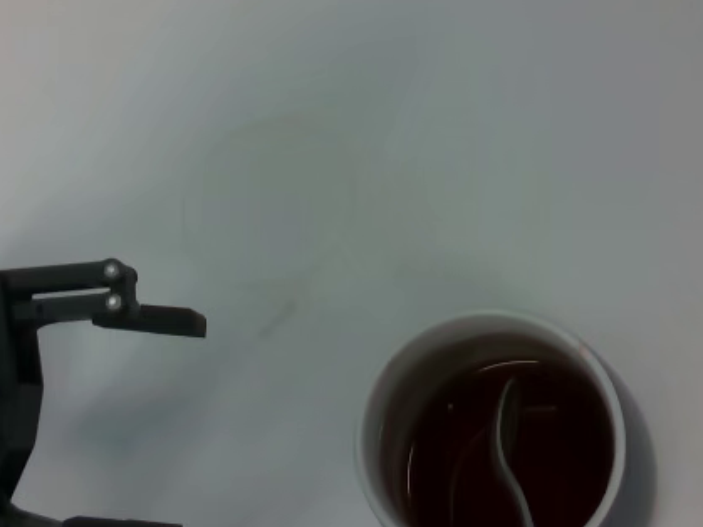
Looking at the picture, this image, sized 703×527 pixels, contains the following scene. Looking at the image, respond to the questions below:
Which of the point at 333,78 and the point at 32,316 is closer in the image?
the point at 32,316

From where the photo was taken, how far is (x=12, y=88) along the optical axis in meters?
0.507

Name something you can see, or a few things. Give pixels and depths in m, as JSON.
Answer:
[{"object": "spoon", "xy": [522, 497], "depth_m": 0.360}, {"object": "cup", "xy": [492, 442], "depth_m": 0.372}]

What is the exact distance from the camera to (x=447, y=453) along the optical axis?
1.238ft

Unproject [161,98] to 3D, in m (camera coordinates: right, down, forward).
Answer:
(-0.089, -0.078, 0.479)

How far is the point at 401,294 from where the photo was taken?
1.345ft

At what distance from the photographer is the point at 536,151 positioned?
0.415 metres

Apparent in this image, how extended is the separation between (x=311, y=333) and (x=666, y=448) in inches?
5.65

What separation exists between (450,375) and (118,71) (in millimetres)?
231

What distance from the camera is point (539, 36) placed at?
0.434 metres

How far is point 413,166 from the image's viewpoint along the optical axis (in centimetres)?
42.9

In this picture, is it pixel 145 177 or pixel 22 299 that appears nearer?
pixel 22 299

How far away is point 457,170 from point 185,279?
12.6 cm

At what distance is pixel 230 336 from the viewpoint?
0.425m

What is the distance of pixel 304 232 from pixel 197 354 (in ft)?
0.225

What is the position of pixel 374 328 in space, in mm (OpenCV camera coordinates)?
(9, 26, 408)

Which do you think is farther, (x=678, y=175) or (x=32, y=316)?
(x=678, y=175)

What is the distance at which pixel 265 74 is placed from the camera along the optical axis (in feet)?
1.531
